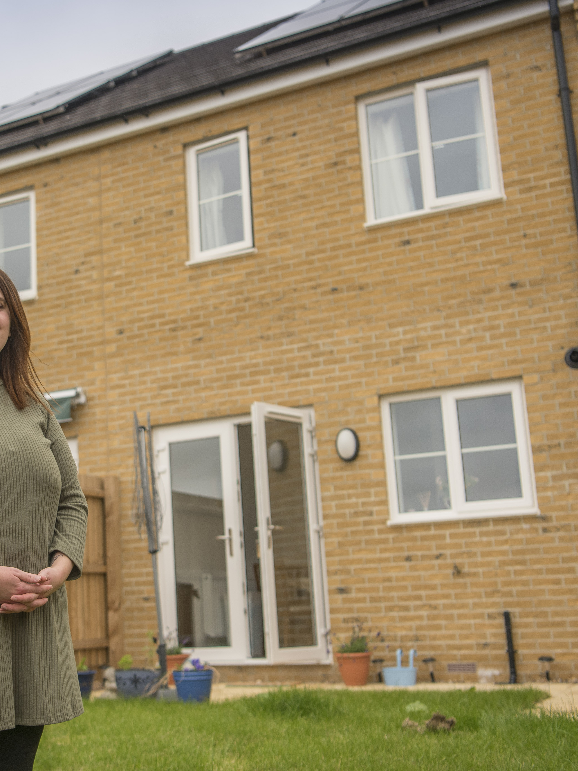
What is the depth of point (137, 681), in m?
7.312
